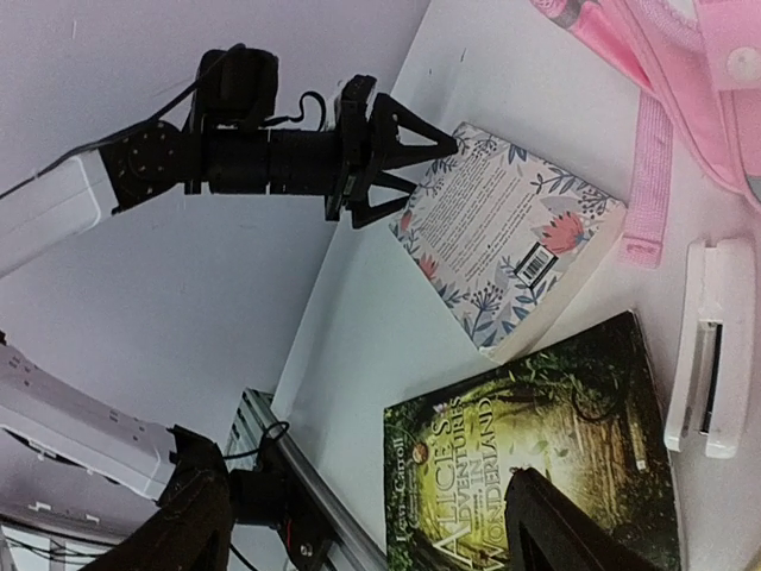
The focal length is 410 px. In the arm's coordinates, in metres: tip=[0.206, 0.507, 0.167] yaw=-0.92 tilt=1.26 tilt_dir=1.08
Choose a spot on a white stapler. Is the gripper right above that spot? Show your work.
White stapler: at (711, 383)
Spot straight below the gripper: (606, 483)
Gap right in the image ≈ 0.068 m
Gap up in the image ≈ 0.030 m
Image right, in the arm's axes = (cos(yaw), sin(yaw)) = (cos(-0.92), sin(-0.92)) = (0.606, -0.796)
Image up, in the arm's axes = (-sin(yaw), cos(yaw)) = (0.796, 0.606)
Move = gap right × image right + gap up × image up = 0.068 × (0.606, -0.796) + 0.030 × (0.796, 0.606) = (0.065, -0.036) m
New position = tip + move = (0.206, 0.507) + (0.065, -0.036) = (0.271, 0.471) m
Length of the move = √(0.065² + (-0.036)²) = 0.074 m
Lined up (within 0.02 m)? 0.074 ≥ 0.02, so no
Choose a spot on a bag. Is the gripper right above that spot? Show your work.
Bag: at (696, 66)
Spot straight below the gripper: (606, 483)
Gap right in the image ≈ 0.120 m
Gap up in the image ≈ 0.103 m
Image right, in the arm's axes = (cos(yaw), sin(yaw)) = (cos(-0.92), sin(-0.92)) = (0.606, -0.796)
Image up, in the arm's axes = (-sin(yaw), cos(yaw)) = (0.796, 0.606)
Move = gap right × image right + gap up × image up = 0.120 × (0.606, -0.796) + 0.103 × (0.796, 0.606) = (0.155, -0.033) m
New position = tip + move = (0.206, 0.507) + (0.155, -0.033) = (0.361, 0.474) m
Length of the move = √(0.155² + (-0.033)²) = 0.158 m
Lined up (within 0.02 m)? 0.158 ≥ 0.02, so no
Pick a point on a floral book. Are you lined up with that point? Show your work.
Floral book: at (505, 232)
Spot straight below the gripper: (606, 483)
Gap right in the image ≈ -0.025 m
Gap up in the image ≈ 0.176 m
Image right, in the arm's axes = (cos(yaw), sin(yaw)) = (cos(-0.92), sin(-0.92)) = (0.606, -0.796)
Image up, in the arm's axes = (-sin(yaw), cos(yaw)) = (0.796, 0.606)
Move = gap right × image right + gap up × image up = -0.025 × (0.606, -0.796) + 0.176 × (0.796, 0.606) = (0.125, 0.127) m
New position = tip + move = (0.206, 0.507) + (0.125, 0.127) = (0.331, 0.634) m
Length of the move = √(0.125² + 0.127²) = 0.178 m
Lined up (within 0.02 m)? 0.178 ≥ 0.02, so no
